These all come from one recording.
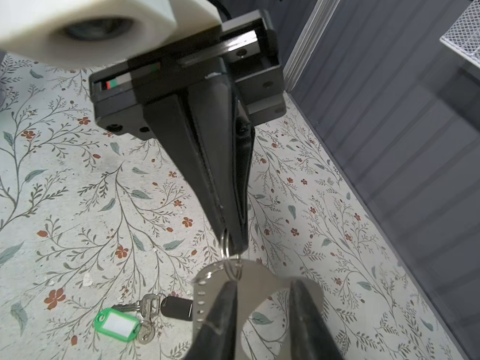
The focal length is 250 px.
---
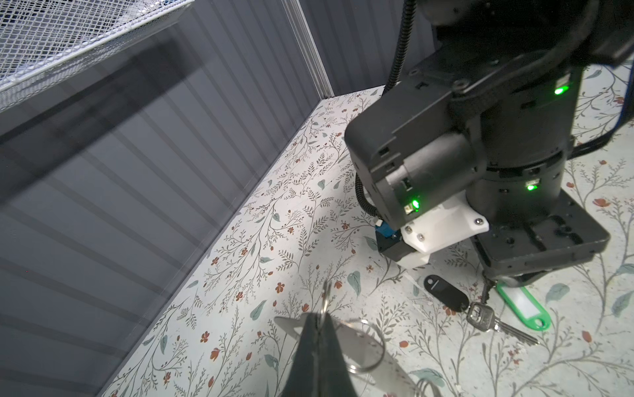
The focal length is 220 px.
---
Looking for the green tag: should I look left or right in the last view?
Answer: right
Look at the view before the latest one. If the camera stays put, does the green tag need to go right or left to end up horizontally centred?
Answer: right
